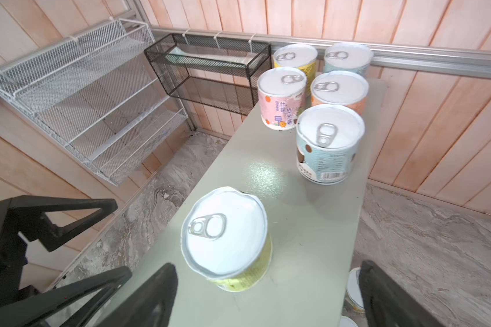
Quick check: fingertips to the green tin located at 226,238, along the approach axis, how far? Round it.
I'd say 6 centimeters.

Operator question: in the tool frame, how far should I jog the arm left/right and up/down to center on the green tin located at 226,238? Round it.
Move 3 centimeters left and 4 centimeters down.

